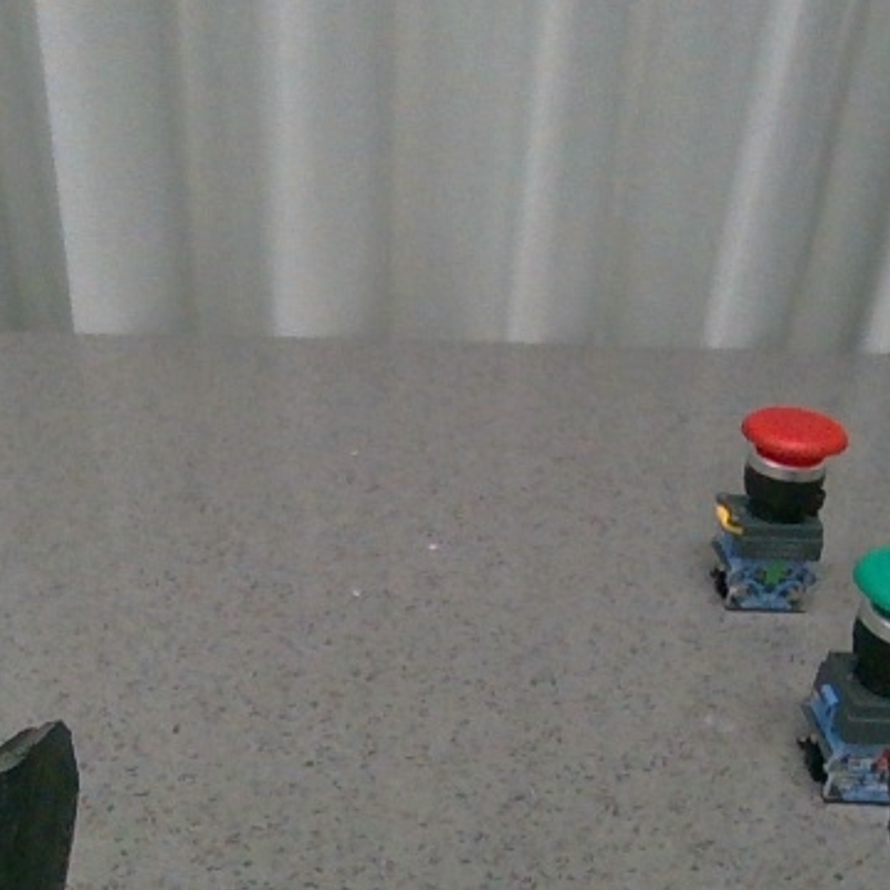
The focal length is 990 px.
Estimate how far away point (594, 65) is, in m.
0.609
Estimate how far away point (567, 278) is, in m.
0.670
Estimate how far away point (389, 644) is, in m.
0.374
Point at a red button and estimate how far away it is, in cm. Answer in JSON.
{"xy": [789, 436], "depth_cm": 36.1}
